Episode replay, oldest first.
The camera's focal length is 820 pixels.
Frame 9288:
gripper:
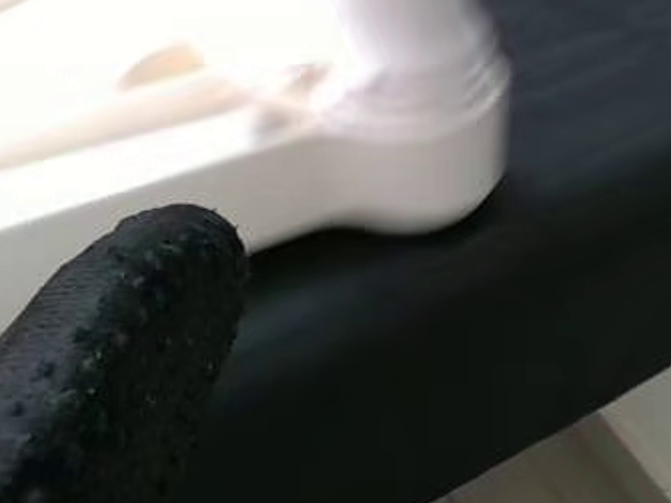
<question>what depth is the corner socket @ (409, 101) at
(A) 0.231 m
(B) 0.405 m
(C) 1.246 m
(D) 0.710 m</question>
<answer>A</answer>
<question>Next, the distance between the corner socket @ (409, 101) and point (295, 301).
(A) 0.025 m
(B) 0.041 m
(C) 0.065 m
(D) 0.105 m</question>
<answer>C</answer>
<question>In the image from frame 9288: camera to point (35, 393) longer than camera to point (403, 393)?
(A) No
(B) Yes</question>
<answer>A</answer>
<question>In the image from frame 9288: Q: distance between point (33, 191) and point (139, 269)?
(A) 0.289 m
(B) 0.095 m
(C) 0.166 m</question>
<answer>C</answer>
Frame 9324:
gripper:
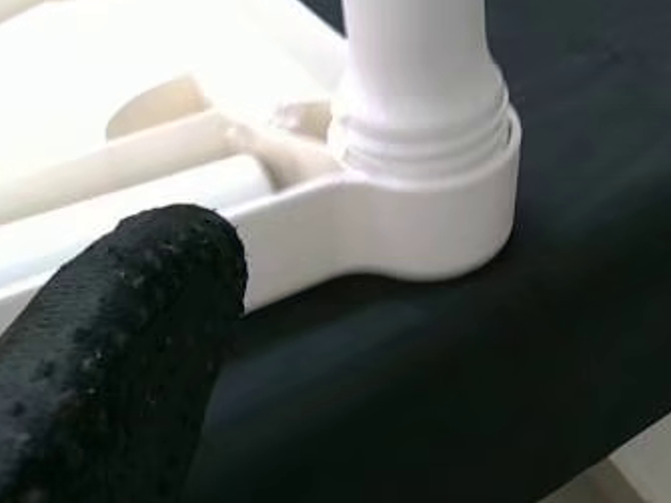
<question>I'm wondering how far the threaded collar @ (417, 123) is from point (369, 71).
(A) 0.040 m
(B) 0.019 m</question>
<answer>B</answer>
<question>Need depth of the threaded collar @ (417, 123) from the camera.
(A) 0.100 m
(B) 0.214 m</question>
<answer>B</answer>
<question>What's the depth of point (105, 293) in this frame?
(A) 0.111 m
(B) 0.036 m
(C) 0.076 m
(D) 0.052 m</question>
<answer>C</answer>
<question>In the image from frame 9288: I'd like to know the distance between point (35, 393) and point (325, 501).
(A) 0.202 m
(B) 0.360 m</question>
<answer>A</answer>
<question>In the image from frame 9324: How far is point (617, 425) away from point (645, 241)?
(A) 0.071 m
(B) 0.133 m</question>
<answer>A</answer>
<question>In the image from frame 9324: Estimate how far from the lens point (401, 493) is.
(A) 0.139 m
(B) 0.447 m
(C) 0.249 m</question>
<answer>C</answer>
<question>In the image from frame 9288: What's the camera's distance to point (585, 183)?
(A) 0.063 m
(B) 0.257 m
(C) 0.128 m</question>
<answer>B</answer>
